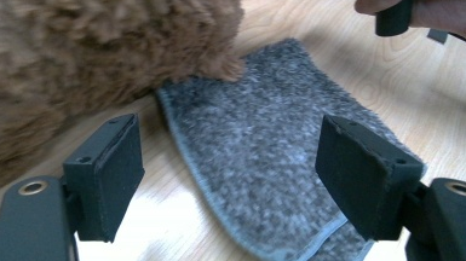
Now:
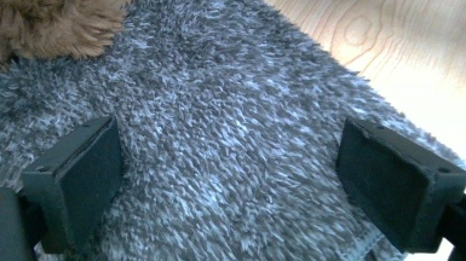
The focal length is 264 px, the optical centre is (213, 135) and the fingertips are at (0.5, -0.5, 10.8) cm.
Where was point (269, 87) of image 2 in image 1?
[323, 111]
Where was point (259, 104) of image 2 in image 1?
[320, 118]
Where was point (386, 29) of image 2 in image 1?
[383, 93]
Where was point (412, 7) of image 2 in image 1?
[398, 85]
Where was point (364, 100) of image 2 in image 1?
[375, 123]
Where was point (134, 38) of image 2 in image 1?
[249, 76]
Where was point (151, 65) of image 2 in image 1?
[262, 91]
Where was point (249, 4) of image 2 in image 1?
[309, 68]
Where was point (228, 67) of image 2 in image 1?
[302, 98]
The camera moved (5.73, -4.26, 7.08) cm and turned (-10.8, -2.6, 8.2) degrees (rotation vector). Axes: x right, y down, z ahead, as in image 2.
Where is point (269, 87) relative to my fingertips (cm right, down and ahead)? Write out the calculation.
Same point in image 1: (323, 111)
Lens distortion: small
Corrected for the turn = (323, 111) rotated by (10.8, 2.6, -8.2) degrees = (334, 41)
Parallax in x = 334 - 269 = 65 px
Pixels from centre = 334 - 213 = 121 px
Depth = (focal length * move right - pixels from centre * move ahead) / parallax = (264 * 5.73 - 121 * 7.08) / 65 = (1512.72 - 856.68) / 65 = 656.04 / 65 = 10.1 cm
Right of the camera = (x - centre x) * depth / focal length = (269 - 213) * 10.1 / 264 = 2.1 cm
Down from the camera = (y - centre y) * depth / focal length = (87 - 135) * 10.1 / 264 = -1.8 cm
Offset = (right, down, depth) - fingertips = (2.1, -1.8, 10.1) - (0.5, -0.5, 10.8) = (1.6, -1.3, -0.7) cm
Is that point where the fingertips would close? maybe
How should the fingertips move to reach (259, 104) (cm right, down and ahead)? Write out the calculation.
Same point in image 1: (320, 118)
Lens distortion: small
Corrected for the turn = (320, 118) rotated by (10.8, 2.6, -8.2) degrees = (331, 49)
Parallax in x = 331 - 259 = 72 px
Pixels from centre = 331 - 213 = 118 px
Depth = (focal length * move right - pixels from centre * move ahead) / parallax = (264 * 5.73 - 118 * 7.08) / 72 = (1512.72 - 835.44) / 72 = 677.28 / 72 = 9.4 cm
Right of the camera = (x - centre x) * depth / focal length = (259 - 213) * 9.4 / 264 = 1.6 cm
Down from the camera = (y - centre y) * depth / focal length = (104 - 135) * 9.4 / 264 = -1.1 cm
Offset = (right, down, depth) - fingertips = (1.6, -1.1, 9.4) - (0.5, -0.5, 10.8) = (1.1, -0.6, -1.4) cm
Is that point where the fingertips would close? maybe
